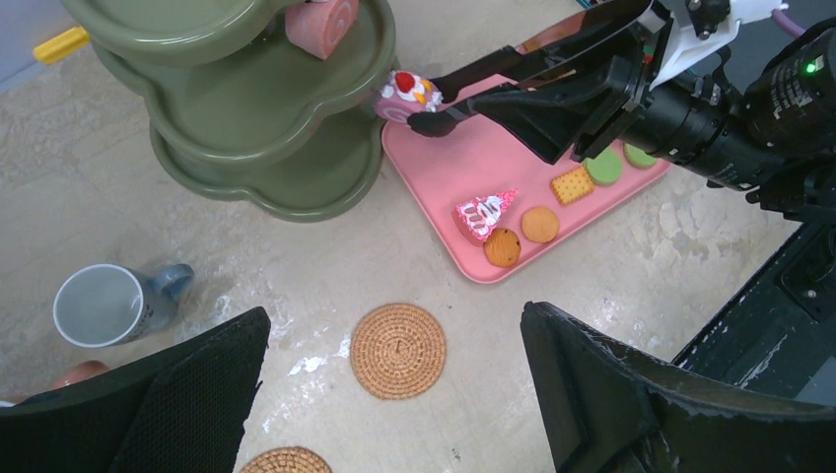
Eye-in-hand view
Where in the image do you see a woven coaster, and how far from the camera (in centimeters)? [397, 350], 44.3 centimeters
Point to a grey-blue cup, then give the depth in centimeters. [108, 305], 38.3 centimeters
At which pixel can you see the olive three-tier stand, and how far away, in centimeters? [227, 103], 34.5 centimeters
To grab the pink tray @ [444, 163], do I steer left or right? right
